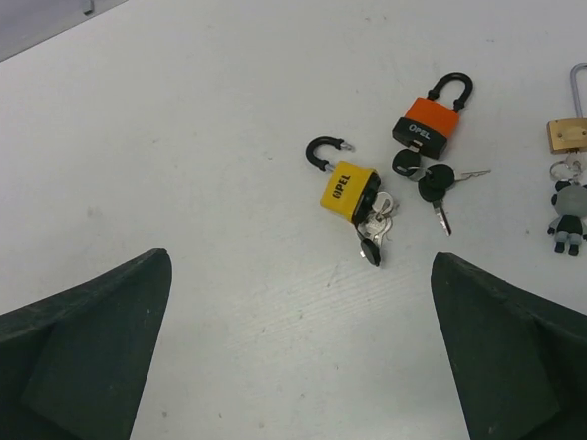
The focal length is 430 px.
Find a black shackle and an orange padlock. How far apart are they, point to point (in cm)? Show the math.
Black shackle: pixel (453, 77), depth ≈ 39.2 cm
Orange padlock: pixel (425, 127), depth ≈ 36.7 cm
Offset in the image plane ≈ 6.1 cm
Depth offset = 39.2 - 36.7 = 2.5 cm
Distance = √(offset in the image plane² + depth offset²) = √(6.1² + 2.5²) = 6.6 cm
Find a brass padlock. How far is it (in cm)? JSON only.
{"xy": [568, 131], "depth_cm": 34.8}
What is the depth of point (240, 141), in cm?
44.0
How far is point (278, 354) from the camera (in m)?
0.38
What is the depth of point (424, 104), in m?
0.38
